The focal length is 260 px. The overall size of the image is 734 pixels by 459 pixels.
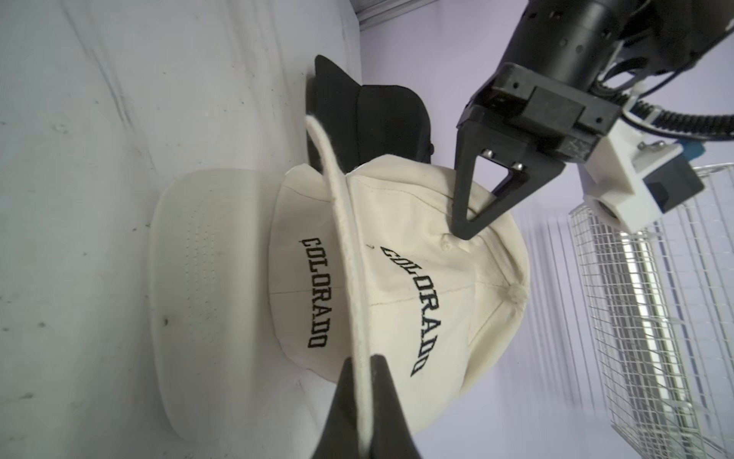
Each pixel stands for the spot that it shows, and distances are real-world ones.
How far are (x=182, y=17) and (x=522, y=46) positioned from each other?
0.751ft

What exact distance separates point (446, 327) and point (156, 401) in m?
0.17

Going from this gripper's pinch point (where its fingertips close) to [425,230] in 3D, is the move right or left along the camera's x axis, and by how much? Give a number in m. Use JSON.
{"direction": "right", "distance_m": 0.048}

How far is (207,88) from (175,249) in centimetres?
11.5

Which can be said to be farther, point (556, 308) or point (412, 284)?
point (556, 308)

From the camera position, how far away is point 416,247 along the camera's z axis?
187 millimetres

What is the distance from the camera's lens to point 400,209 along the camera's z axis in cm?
19.4

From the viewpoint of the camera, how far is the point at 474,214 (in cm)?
20.0

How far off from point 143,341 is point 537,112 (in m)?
0.24

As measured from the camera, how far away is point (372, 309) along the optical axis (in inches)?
5.55

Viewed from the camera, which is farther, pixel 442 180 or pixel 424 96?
pixel 424 96

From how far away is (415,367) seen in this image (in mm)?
148

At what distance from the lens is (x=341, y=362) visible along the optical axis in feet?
0.53

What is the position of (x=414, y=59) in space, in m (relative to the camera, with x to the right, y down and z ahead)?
(0.115, -0.336, 0.564)

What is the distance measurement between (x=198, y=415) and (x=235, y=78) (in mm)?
237

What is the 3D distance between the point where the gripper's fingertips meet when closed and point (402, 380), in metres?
0.06

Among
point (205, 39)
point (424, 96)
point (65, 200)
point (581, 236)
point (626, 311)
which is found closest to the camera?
point (65, 200)

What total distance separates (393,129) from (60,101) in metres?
0.30

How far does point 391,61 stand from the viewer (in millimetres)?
584

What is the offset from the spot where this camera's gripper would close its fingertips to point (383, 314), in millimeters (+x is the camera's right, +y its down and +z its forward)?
(11, -4, 47)

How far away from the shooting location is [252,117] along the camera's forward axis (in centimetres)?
23.6

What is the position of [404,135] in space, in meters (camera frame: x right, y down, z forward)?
(0.056, -0.111, 0.345)

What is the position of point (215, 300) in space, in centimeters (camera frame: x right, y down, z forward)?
(-10.4, 5.0, 18.1)

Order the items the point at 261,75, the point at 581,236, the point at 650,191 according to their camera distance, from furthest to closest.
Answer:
the point at 581,236
the point at 261,75
the point at 650,191

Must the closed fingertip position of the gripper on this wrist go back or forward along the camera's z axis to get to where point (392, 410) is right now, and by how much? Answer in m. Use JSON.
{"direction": "back", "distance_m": 0.027}

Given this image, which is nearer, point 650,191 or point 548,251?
point 650,191

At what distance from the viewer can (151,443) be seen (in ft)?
0.45
